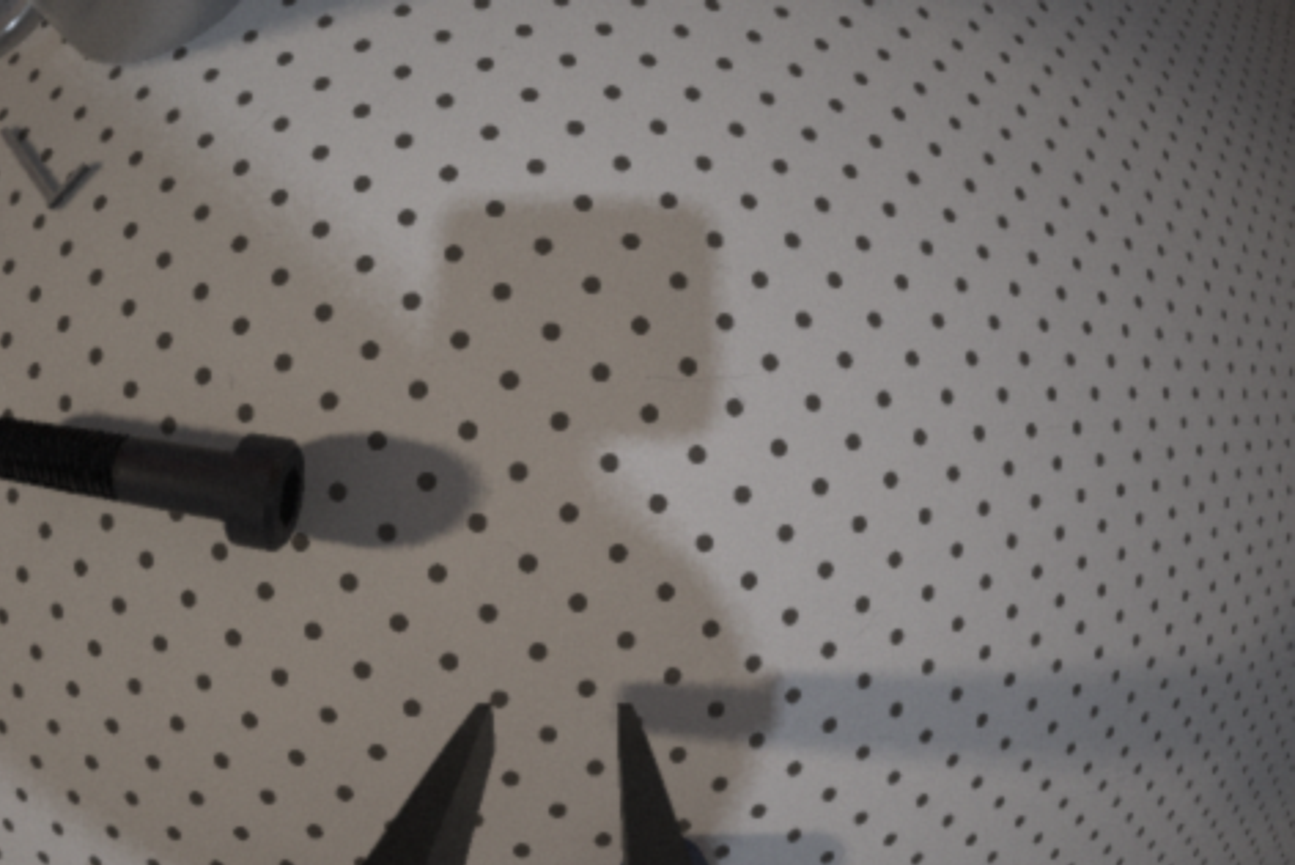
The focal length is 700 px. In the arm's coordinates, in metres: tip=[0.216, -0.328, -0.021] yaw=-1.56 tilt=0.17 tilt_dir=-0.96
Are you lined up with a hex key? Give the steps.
Hex key: at (37, 177)
Where the gripper would land: (548, 697)
Offset right in the picture ≈ -0.142 m
Offset up in the picture ≈ 0.140 m
Picture right, in the arm's axes = (cos(yaw), sin(yaw)) = (cos(-1.56), sin(-1.56)) = (0.011, -1.000)
Picture up, in the arm's axes = (-sin(yaw), cos(yaw)) = (1.000, 0.011)
Move = offset right × picture right + offset up × picture up = -0.142 × (0.011, -1.000) + 0.140 × (1.000, 0.011) = (0.138, 0.144) m
Target = tip + move = (0.216, -0.328) + (0.138, 0.144) = (0.354, -0.184) m
Length of the move = √(0.138² + 0.144²) = 0.199 m
Lined up (within 0.02 m)? 0.199 ≥ 0.02, so no
